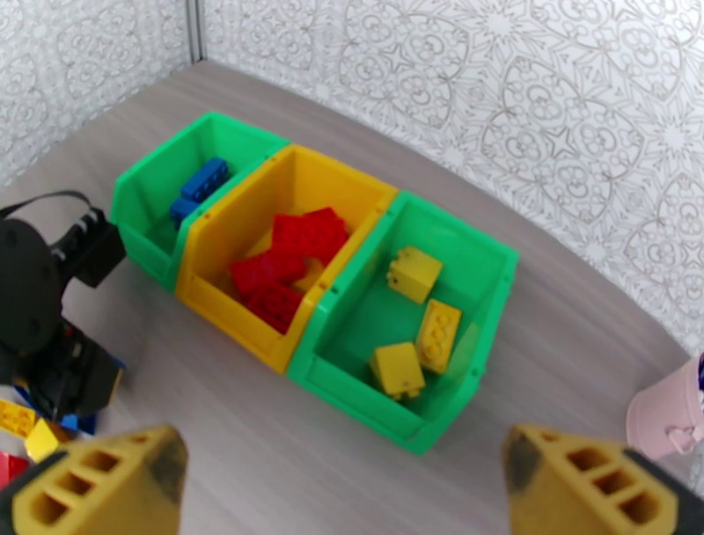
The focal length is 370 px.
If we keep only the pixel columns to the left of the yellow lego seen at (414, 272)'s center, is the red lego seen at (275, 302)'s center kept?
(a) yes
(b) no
(a) yes
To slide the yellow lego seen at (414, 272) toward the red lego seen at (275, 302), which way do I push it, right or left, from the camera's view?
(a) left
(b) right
(a) left
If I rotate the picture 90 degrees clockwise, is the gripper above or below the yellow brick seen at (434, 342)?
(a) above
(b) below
(a) above
